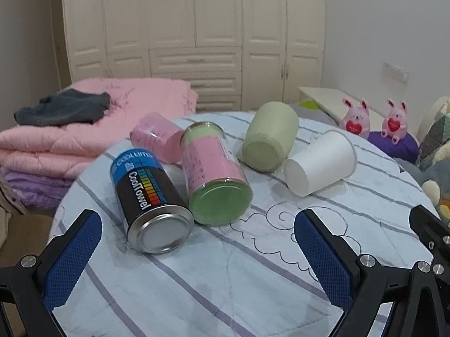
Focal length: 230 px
What is the depth of the pink cup at (x=154, y=133) relative to the black-and-blue CoolTowel can at (x=158, y=220), as seen from the camera: closer or farther?
Answer:
farther
which way does the green cup at (x=274, y=126) move in the image to get to the black-and-blue CoolTowel can at (x=158, y=220), up or down?
Answer:
down
To place the pink cup at (x=154, y=133) at the black-and-blue CoolTowel can at (x=158, y=220), would a person move it down or up in the picture?
Answer:
down
Relative position in the image: is the pink cup at (x=154, y=133) right or left of the green cup at (x=274, y=126)?
Answer:
left
